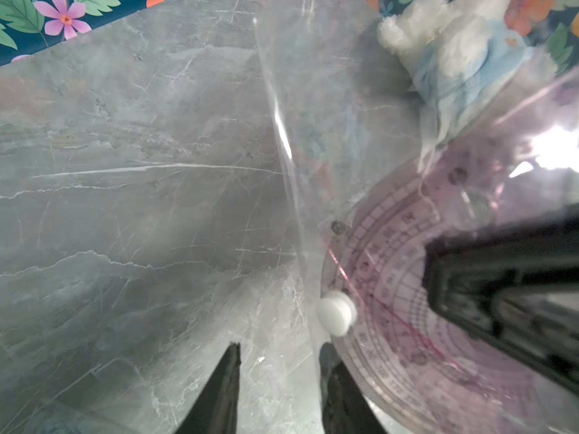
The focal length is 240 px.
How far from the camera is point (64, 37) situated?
0.351 metres

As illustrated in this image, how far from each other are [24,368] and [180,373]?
13.5 centimetres

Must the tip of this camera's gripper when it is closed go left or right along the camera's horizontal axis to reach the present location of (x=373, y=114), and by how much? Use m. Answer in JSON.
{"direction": "right", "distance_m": 0.120}

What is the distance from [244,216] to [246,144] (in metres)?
0.091

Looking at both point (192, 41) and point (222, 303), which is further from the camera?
point (192, 41)

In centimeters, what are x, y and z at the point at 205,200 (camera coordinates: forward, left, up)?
(27.5, 9.6, 1.7)

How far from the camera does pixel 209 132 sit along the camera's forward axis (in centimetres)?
30.7

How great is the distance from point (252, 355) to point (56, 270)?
8.25 inches

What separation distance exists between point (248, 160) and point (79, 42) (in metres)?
0.298

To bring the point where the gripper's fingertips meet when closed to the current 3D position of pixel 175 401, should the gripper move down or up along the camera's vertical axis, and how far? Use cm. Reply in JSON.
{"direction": "down", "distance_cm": 10.1}

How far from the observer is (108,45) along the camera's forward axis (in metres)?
0.339

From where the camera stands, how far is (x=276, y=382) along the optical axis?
0.223m

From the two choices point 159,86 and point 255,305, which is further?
point 159,86

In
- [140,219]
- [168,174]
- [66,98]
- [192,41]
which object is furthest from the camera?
[192,41]

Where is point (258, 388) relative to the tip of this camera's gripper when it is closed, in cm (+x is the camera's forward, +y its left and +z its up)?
(12.5, 2.6, -9.6)

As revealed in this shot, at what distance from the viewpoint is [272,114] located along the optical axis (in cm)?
32.6

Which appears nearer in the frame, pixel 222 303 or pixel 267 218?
pixel 222 303

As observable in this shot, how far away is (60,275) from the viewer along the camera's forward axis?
23.3 cm

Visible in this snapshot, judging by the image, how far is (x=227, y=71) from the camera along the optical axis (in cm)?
34.5

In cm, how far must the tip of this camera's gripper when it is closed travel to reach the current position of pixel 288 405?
16.4

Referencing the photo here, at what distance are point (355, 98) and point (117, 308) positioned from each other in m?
0.375

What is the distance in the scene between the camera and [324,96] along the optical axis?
0.346 meters

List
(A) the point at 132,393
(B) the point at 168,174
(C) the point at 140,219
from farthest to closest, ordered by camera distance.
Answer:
(B) the point at 168,174 → (C) the point at 140,219 → (A) the point at 132,393

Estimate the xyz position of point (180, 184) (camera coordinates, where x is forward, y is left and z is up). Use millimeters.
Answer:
(279, 127, 35)

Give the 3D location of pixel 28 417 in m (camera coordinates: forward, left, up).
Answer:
(0.195, 0.218, -0.157)

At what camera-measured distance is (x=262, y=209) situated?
0.279 m

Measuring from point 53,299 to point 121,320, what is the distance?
70mm
